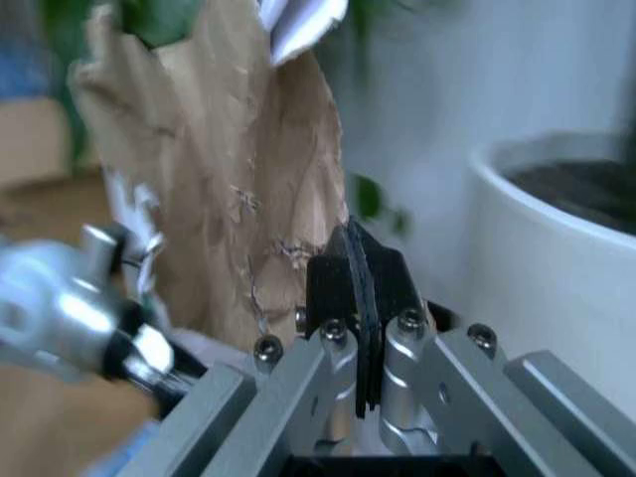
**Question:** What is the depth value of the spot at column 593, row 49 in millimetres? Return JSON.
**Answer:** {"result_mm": 610}

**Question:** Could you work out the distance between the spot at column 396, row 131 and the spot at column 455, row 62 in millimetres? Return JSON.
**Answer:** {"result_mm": 195}

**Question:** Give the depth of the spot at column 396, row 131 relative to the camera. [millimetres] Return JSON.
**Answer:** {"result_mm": 890}

